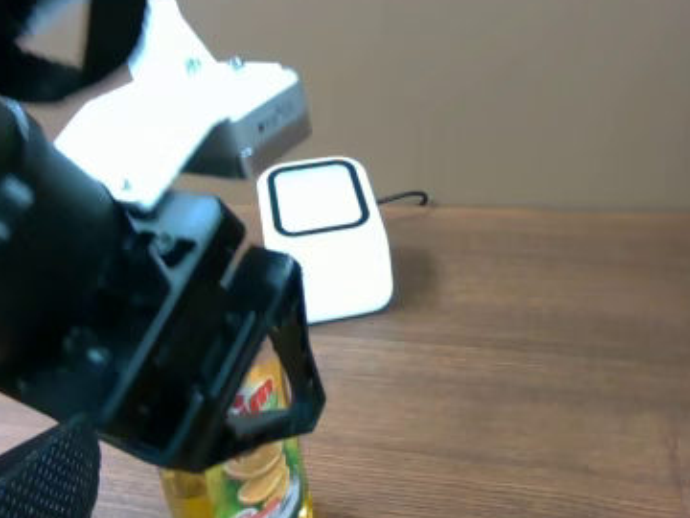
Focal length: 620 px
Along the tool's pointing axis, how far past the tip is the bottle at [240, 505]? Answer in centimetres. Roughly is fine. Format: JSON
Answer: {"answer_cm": 10}
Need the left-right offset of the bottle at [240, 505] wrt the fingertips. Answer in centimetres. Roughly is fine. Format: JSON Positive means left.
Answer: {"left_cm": 6}
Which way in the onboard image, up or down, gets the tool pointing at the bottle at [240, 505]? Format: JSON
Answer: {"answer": "down"}
